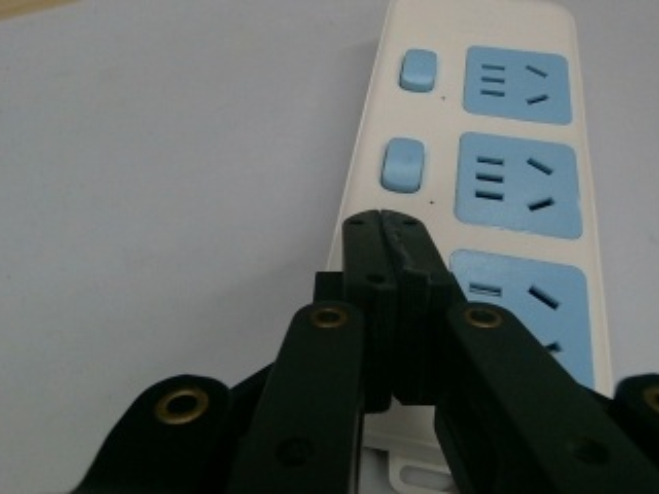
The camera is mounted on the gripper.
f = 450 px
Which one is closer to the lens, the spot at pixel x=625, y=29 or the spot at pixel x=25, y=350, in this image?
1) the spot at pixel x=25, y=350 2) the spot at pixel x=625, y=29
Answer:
1
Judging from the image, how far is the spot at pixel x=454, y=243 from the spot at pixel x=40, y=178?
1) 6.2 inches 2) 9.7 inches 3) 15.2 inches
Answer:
1
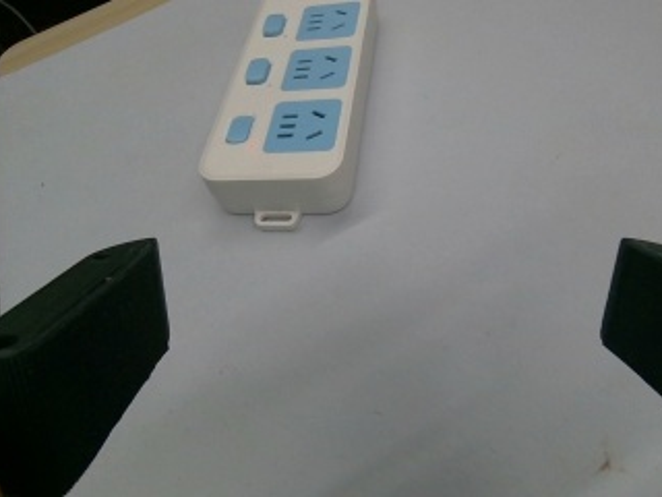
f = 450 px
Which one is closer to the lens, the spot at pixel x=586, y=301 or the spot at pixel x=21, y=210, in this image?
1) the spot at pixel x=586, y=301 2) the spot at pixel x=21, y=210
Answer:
1
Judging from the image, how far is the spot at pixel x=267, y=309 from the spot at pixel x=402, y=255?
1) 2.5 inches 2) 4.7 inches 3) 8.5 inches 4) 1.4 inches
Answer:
1
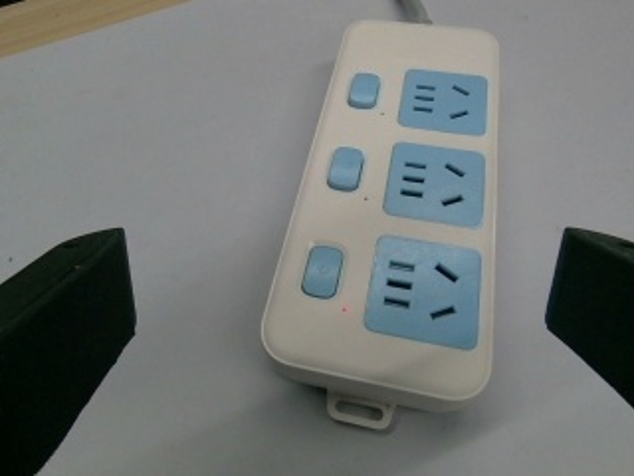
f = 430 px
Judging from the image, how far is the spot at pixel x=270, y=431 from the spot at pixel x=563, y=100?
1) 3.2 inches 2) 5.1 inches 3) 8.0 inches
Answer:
3
